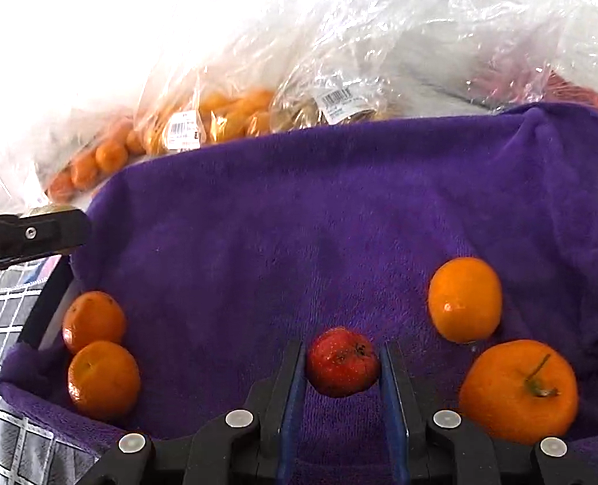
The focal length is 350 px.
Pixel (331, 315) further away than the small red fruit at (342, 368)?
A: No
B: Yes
B
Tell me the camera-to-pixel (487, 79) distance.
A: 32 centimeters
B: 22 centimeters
B
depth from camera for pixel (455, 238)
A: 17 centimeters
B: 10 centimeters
A
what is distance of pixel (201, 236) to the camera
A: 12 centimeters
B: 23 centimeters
B
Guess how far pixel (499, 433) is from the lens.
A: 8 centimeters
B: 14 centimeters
A
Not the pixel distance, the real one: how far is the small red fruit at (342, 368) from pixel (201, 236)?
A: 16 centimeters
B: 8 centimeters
A
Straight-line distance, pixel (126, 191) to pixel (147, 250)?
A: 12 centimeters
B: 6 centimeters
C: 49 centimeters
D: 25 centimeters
B
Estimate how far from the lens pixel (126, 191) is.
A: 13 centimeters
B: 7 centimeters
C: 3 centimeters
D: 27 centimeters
D
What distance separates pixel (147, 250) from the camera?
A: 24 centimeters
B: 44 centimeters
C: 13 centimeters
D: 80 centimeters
A
